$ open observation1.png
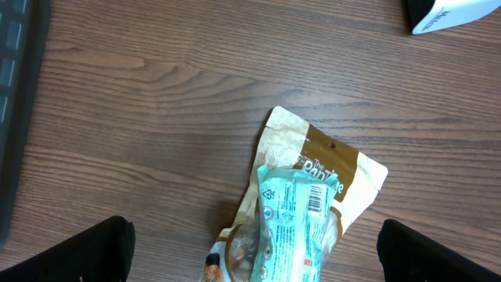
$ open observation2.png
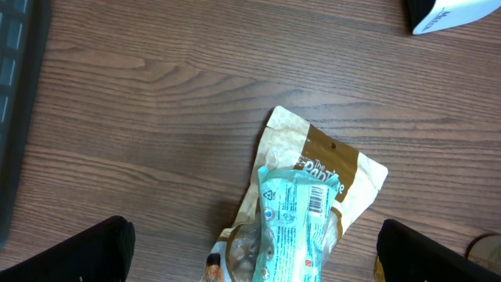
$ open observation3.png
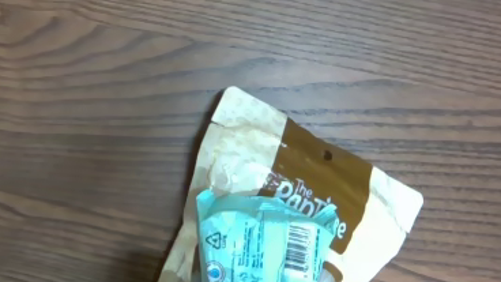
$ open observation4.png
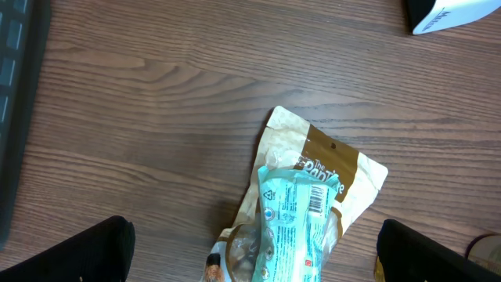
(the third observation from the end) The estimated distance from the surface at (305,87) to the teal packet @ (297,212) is 0.142 m.
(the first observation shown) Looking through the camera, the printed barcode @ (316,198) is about 0.242 m away.
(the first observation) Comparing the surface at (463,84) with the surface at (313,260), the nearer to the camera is the surface at (313,260).
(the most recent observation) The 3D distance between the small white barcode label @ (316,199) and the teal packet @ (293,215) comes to 0.027 m.
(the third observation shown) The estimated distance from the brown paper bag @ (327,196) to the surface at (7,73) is 0.222 m.
